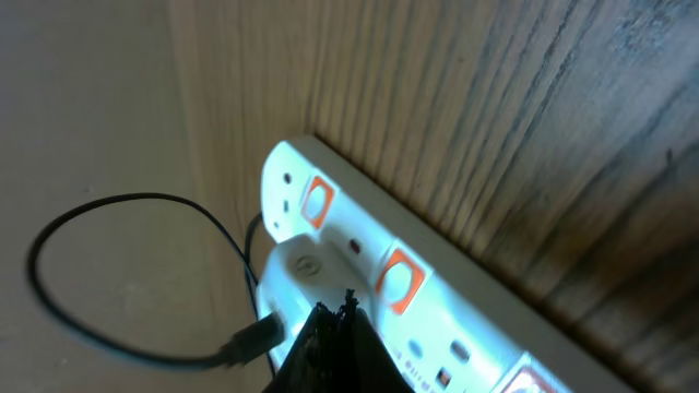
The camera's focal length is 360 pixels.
Prompt: Depth comparison between pixel x=203, y=156 and pixel x=618, y=360: which is farther?
1) pixel x=618, y=360
2) pixel x=203, y=156
Response: 2

Prompt: What's nearer the camera in this picture, pixel x=78, y=55 or pixel x=218, y=21?
1) pixel x=78, y=55
2) pixel x=218, y=21
Response: 2

Prompt: Pick the nearer of pixel x=672, y=133 and pixel x=592, y=362.
1) pixel x=672, y=133
2) pixel x=592, y=362
Response: 1

Prompt: If I'm looking through this camera, how far away is pixel x=613, y=211?
1) 90 millimeters
2) 153 millimeters
Response: 1

